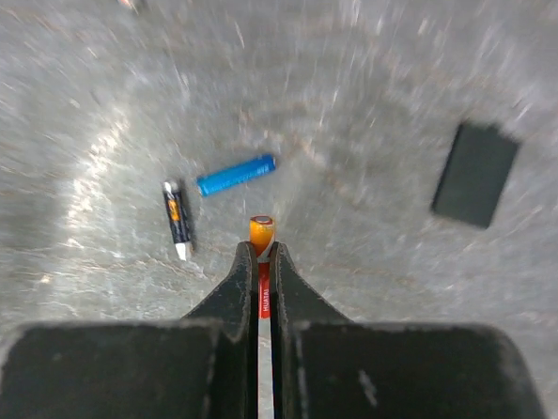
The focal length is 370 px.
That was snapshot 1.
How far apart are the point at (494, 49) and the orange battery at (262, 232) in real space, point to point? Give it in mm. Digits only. 179
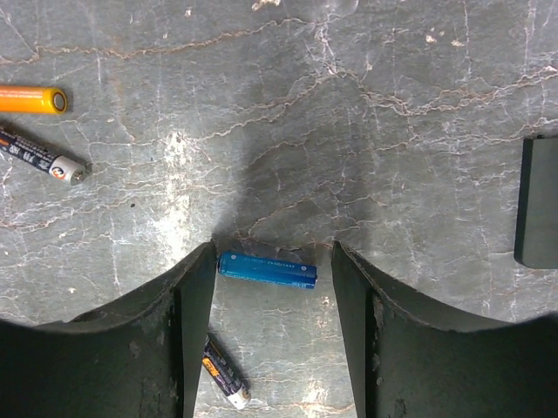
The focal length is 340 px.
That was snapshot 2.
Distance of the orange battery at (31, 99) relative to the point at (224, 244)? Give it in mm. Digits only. 96
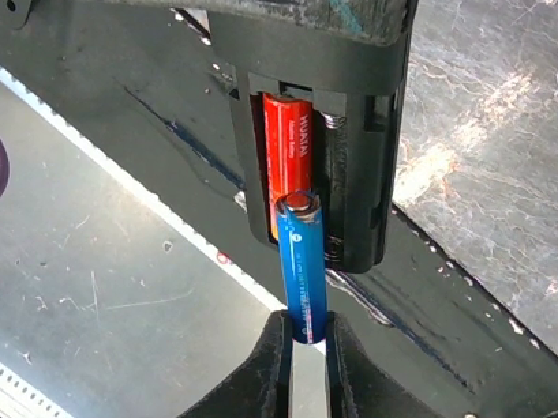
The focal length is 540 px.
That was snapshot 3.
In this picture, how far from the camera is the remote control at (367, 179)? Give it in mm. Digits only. 114
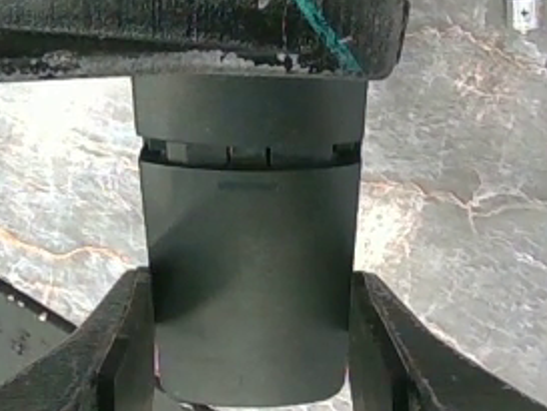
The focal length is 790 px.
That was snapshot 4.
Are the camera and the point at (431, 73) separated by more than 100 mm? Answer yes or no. Yes.
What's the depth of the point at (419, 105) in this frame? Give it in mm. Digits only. 241
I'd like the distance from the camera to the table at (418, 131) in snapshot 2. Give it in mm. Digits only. 140
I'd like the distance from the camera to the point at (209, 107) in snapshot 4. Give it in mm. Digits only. 124
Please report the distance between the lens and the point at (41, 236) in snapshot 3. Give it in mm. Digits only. 440
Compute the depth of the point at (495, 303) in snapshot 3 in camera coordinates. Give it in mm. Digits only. 309
